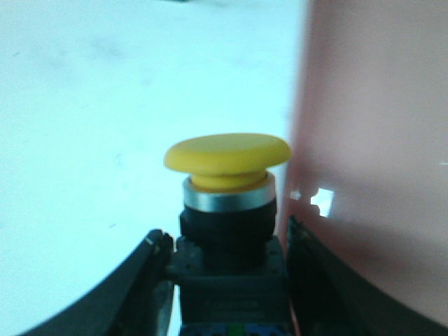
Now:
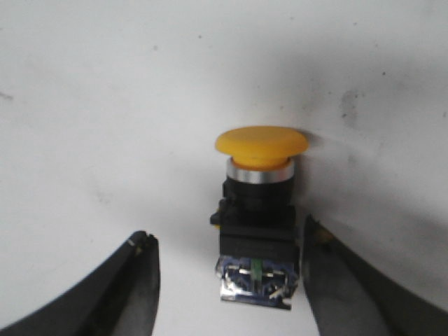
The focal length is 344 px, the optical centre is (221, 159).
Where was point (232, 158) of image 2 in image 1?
moved
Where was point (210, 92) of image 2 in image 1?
[50, 156]
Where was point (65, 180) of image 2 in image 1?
out of view
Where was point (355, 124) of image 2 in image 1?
[120, 166]
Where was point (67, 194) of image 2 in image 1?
out of view
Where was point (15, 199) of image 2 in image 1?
out of view
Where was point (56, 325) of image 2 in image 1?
on the gripper
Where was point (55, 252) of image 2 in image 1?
out of view
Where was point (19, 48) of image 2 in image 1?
out of view
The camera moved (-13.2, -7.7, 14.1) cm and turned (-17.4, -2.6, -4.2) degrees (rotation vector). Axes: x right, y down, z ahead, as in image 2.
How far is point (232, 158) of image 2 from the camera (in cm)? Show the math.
In image 1: it moved, so can't triangulate
Depth ~ 14.7 cm
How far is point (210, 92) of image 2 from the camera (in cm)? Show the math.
In image 1: (50, 156)
Lens distortion: small
Without the rotation = (50, 156) rotated by (17.4, 2.6, 4.2) degrees = (65, 36)
Disparity in x = 65 - 210 = -145 px
Pixels from centre = 65 - 221 = -156 px
Depth = (focal length * move right - pixels from centre * move ahead) / disparity = (344 * (-13.2) - (-156) * 14.1) / (-145) = (-4540.8 - (-2199.6)) / (-145) = -2341.2 / (-145) = 16.1 cm
